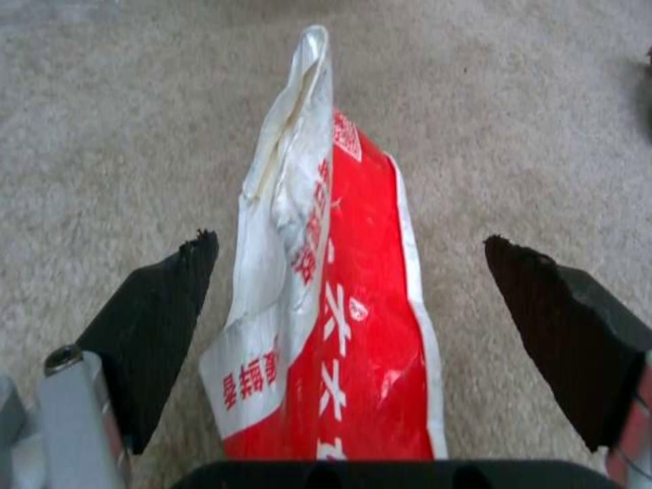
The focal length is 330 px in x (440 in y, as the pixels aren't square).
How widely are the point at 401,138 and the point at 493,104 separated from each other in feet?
0.354

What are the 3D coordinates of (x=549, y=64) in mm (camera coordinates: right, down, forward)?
(232, -142, 341)

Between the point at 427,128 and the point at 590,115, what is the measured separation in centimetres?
18.8

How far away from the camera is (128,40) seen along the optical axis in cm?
21.7

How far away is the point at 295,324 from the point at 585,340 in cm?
7.4

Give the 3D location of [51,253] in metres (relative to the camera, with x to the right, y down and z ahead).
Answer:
(-0.118, 0.002, 0.141)

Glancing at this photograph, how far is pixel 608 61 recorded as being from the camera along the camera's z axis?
0.380 m

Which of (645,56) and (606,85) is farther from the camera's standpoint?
(645,56)

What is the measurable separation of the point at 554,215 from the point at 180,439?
0.244 meters

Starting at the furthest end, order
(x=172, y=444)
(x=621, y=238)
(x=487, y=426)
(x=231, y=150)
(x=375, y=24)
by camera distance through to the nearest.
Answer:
1. (x=375, y=24)
2. (x=621, y=238)
3. (x=231, y=150)
4. (x=487, y=426)
5. (x=172, y=444)

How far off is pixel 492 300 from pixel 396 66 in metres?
0.167

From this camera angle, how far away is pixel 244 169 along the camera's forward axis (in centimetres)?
18.5

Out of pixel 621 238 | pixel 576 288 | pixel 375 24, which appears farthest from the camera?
pixel 375 24

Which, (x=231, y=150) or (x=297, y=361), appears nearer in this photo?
(x=297, y=361)

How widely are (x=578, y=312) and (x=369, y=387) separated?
59mm

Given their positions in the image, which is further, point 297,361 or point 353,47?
point 353,47

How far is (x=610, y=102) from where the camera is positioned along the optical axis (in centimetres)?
32.8

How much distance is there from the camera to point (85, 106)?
0.602ft

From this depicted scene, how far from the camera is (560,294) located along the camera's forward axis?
3.46 inches

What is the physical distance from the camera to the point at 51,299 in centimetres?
13.2

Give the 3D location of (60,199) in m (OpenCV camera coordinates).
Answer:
(-0.124, -0.017, 0.154)

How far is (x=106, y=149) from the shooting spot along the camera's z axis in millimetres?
173

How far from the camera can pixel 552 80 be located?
32.5 centimetres
